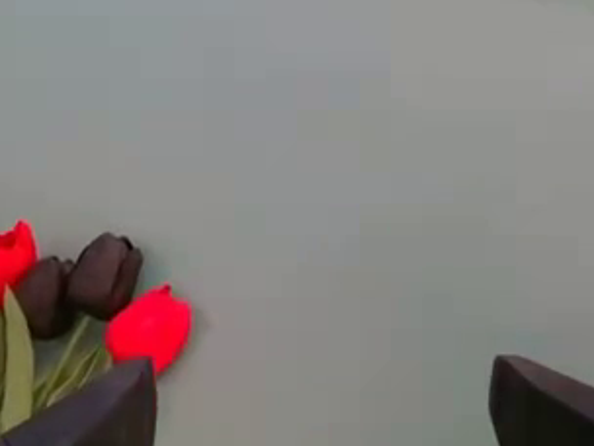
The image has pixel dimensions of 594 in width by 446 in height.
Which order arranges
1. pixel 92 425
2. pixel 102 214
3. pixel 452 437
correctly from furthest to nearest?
pixel 102 214 → pixel 452 437 → pixel 92 425

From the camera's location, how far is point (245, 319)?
1.061 ft

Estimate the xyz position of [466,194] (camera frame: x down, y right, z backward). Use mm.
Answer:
(-13, 82, -312)

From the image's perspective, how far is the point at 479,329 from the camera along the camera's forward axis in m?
0.29

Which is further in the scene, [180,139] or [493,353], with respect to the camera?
[180,139]

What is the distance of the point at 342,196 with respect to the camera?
0.33 m

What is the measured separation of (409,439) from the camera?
0.917 ft

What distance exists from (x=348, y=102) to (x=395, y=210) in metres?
0.07

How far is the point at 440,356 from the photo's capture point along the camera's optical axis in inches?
11.35

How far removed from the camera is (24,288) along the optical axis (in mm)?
332

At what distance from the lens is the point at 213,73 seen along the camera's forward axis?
1.262 feet

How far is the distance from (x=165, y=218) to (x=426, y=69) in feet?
0.54

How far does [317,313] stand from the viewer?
0.31 m

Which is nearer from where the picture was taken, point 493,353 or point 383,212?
point 493,353

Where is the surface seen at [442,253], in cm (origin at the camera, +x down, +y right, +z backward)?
(1.5, 6.9, -30.5)

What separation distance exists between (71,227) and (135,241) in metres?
0.05

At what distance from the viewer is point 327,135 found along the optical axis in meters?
0.35

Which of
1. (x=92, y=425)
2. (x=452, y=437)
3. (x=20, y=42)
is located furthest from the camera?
(x=20, y=42)

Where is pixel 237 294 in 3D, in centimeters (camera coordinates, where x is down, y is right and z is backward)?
(3.7, -3.1, -33.0)

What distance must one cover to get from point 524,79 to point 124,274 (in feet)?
0.75

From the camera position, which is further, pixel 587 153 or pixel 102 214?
pixel 102 214

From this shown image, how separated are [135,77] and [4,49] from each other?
117 millimetres

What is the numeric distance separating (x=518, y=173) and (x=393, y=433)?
0.14 meters
